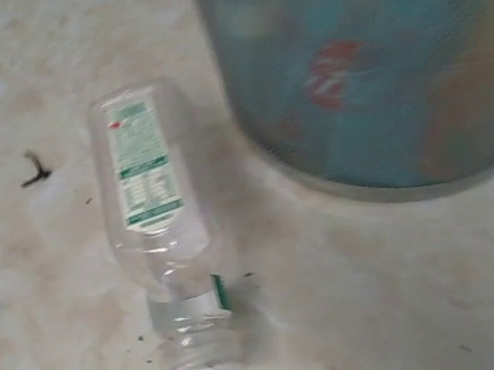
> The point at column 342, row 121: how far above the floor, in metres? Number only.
0.077
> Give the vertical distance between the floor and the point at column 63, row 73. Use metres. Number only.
0.000
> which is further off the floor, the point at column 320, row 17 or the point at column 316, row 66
point at column 320, row 17
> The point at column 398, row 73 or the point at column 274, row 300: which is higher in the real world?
point at column 398, row 73
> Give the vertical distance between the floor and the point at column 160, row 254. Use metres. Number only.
0.046
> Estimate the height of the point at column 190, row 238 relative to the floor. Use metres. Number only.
0.042
